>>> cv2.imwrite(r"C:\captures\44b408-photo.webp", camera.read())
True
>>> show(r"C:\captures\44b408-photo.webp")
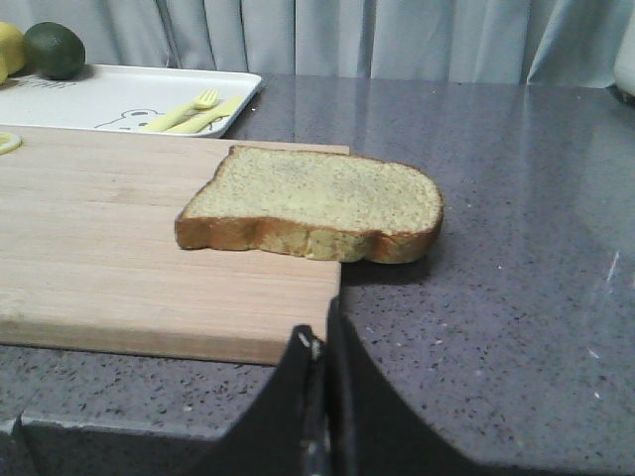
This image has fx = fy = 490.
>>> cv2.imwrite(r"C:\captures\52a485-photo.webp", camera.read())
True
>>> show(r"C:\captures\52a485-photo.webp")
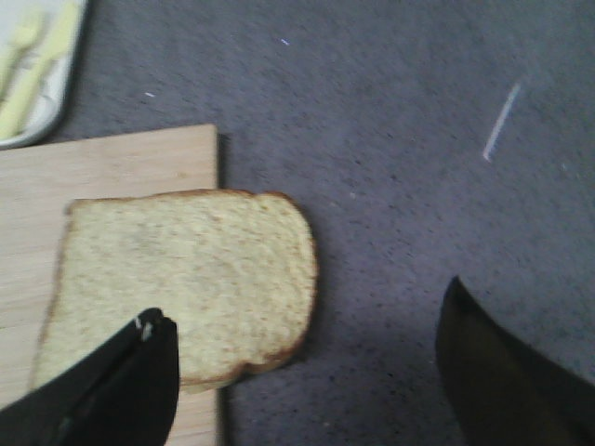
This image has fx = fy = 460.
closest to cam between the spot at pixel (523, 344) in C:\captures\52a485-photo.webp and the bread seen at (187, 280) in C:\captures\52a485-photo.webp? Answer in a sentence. In the depth comparison of the spot at pixel (523, 344) in C:\captures\52a485-photo.webp and the bread seen at (187, 280) in C:\captures\52a485-photo.webp, the closer one is the spot at pixel (523, 344) in C:\captures\52a485-photo.webp.
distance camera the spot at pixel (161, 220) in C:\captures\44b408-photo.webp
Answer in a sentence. The estimated depth of the spot at pixel (161, 220) in C:\captures\44b408-photo.webp from the camera is 28.9 cm.
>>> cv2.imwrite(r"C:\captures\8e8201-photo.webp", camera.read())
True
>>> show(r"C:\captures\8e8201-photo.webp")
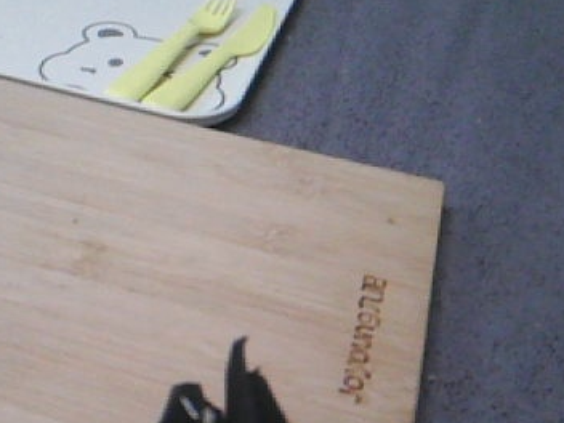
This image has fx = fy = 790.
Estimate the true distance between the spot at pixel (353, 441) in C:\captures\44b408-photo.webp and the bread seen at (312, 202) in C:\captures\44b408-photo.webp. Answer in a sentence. Between the spot at pixel (353, 441) in C:\captures\44b408-photo.webp and the bread seen at (312, 202) in C:\captures\44b408-photo.webp, the distance is 21.5 cm.
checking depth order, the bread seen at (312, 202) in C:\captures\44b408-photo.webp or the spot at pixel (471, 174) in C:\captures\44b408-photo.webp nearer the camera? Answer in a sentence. Comparing the bread seen at (312, 202) in C:\captures\44b408-photo.webp with the spot at pixel (471, 174) in C:\captures\44b408-photo.webp, the nearer to the camera is the bread seen at (312, 202) in C:\captures\44b408-photo.webp.
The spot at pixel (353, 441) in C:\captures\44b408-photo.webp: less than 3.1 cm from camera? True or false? False.
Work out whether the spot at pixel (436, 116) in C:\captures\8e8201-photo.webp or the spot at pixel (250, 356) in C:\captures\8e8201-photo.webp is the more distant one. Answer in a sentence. Seen from the camera, of the spot at pixel (436, 116) in C:\captures\8e8201-photo.webp and the spot at pixel (250, 356) in C:\captures\8e8201-photo.webp the further one is the spot at pixel (436, 116) in C:\captures\8e8201-photo.webp.
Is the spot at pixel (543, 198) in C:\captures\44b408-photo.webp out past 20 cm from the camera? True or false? True.
